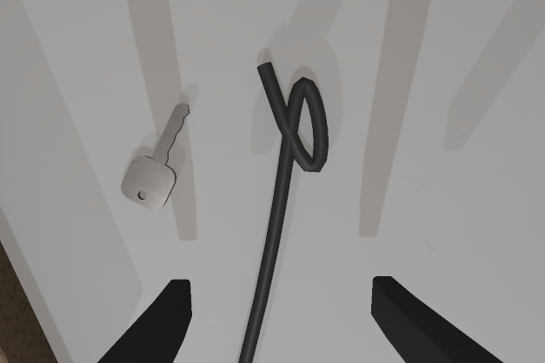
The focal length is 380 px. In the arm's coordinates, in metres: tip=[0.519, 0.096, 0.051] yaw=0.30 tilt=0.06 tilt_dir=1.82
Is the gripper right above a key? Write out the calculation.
Key: at (155, 167)
Where the gripper would land: (277, 276)
Error right in the picture ≈ -0.054 m
Error up in the picture ≈ 0.052 m
Picture right, in the arm's axes = (cos(yaw), sin(yaw)) = (cos(0.30), sin(0.30)) = (0.955, 0.296)
Picture up, in the arm's axes = (-sin(yaw), cos(yaw)) = (-0.296, 0.955)
Move = error right · picture right + error up · picture up = -0.054 · (0.955, 0.296) + 0.052 · (-0.296, 0.955) = (-0.067, 0.034) m
Goal = tip + move = (0.519, 0.096) + (-0.067, 0.034) = (0.452, 0.130) m
Distance to move = √((-0.067)² + 0.034²) = 0.075 m
Lined up (within 0.02 m)? 0.075 ≥ 0.02, so no
